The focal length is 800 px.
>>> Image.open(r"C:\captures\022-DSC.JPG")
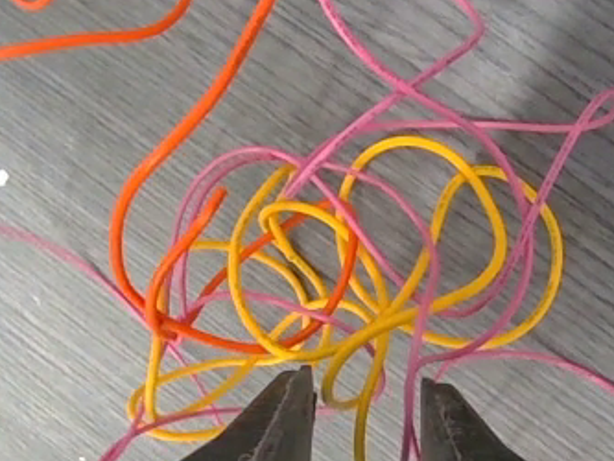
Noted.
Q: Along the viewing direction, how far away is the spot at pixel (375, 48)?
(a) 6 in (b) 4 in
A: (a)
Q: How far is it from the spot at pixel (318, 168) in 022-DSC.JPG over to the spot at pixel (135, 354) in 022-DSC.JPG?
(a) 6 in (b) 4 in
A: (b)
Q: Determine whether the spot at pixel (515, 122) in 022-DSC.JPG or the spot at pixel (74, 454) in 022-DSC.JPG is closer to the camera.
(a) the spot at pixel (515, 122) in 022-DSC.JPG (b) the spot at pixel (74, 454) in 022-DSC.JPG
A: (a)
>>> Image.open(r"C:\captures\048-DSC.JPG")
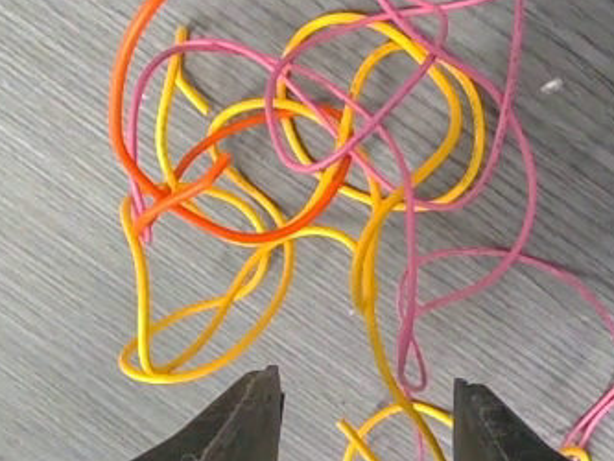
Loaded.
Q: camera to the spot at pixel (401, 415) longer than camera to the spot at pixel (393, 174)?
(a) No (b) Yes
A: (b)
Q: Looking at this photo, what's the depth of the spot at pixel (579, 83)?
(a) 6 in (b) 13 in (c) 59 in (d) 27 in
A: (a)
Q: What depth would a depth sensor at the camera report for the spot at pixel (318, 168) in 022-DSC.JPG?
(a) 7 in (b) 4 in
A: (a)
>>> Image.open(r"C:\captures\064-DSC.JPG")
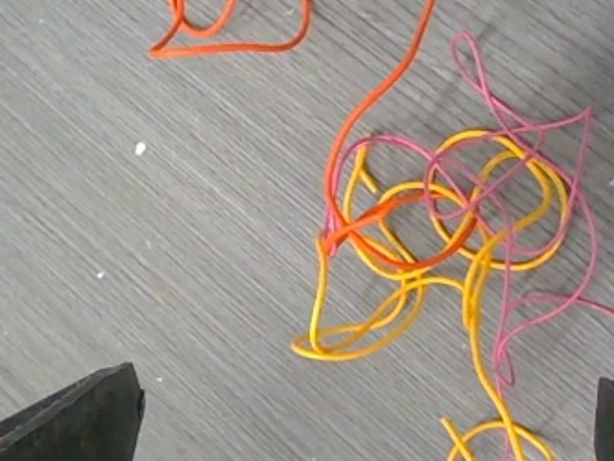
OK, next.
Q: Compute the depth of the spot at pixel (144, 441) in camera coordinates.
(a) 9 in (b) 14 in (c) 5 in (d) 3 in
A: (b)
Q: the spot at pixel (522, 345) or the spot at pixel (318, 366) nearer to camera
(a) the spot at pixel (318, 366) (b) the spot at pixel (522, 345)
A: (b)
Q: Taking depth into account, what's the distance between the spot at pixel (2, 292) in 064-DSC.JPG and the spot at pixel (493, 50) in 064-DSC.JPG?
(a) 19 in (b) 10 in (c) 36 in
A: (b)
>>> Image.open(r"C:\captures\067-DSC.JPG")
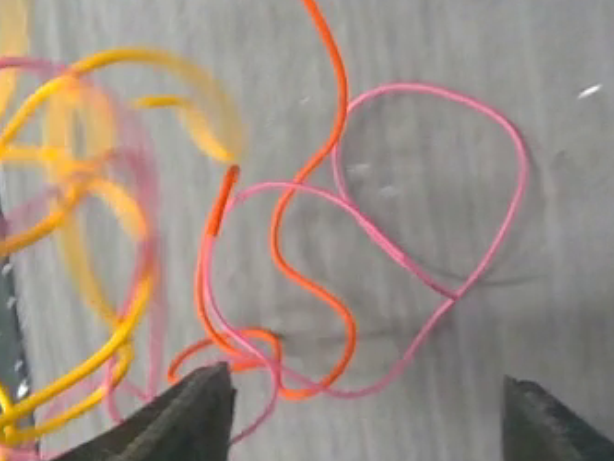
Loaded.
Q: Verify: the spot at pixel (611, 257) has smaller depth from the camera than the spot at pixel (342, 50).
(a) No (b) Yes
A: (b)
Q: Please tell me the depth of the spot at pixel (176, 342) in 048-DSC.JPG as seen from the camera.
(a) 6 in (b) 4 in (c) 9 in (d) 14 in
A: (c)
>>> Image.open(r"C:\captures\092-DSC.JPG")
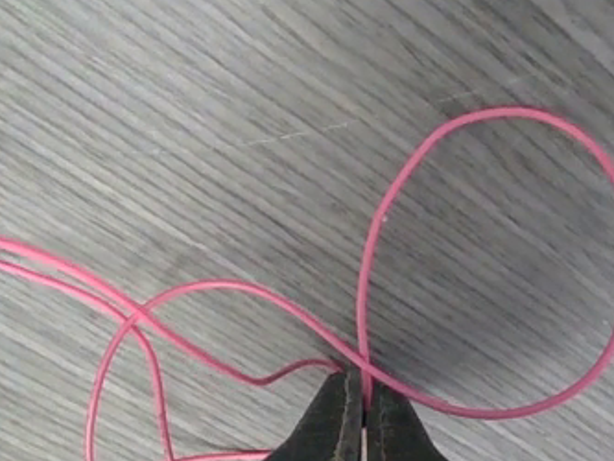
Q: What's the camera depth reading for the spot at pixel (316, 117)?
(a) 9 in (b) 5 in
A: (b)
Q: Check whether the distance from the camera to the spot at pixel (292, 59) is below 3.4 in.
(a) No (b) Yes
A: (a)
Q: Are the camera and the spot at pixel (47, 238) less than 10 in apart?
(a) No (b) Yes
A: (b)
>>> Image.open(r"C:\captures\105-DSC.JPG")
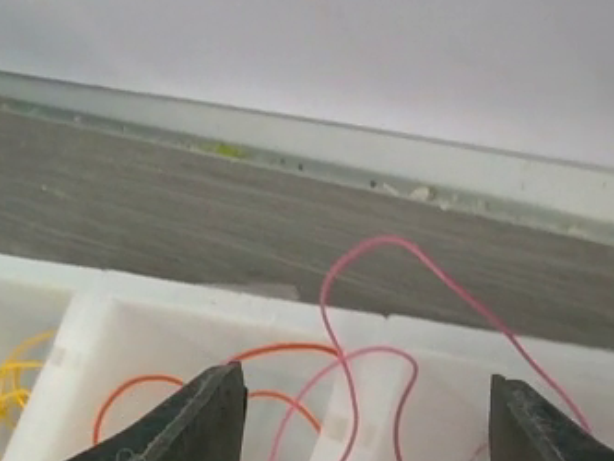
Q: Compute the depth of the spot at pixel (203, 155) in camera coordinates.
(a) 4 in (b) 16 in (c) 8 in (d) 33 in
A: (b)
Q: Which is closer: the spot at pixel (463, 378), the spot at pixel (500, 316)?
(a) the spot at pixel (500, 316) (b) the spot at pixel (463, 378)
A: (b)
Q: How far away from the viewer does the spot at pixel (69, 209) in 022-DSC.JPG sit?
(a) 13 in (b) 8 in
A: (b)
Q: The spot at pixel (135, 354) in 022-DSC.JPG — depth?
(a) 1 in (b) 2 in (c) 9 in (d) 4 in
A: (c)
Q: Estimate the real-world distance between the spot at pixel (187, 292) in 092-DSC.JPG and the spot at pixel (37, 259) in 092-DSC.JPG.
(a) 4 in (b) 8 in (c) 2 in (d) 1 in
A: (d)
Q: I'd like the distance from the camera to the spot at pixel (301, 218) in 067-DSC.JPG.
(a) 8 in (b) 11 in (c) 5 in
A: (a)
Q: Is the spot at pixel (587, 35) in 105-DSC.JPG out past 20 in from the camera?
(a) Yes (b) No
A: (b)
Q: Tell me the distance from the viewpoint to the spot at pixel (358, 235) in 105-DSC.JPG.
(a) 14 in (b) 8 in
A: (a)
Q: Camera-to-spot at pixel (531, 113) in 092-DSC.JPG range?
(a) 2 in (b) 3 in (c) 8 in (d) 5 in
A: (d)
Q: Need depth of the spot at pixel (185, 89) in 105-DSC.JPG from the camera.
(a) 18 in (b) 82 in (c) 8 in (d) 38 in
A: (a)
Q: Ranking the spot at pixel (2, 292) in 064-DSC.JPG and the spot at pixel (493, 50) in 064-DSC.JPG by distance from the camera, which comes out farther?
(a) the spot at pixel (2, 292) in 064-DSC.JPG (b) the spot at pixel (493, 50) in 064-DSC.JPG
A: (a)
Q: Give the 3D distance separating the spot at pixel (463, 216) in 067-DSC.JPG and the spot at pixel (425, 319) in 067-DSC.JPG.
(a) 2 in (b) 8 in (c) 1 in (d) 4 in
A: (c)
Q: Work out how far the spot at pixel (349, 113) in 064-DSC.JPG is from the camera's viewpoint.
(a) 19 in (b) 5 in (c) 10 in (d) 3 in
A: (c)
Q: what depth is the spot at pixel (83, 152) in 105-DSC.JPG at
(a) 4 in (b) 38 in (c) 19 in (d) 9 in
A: (c)
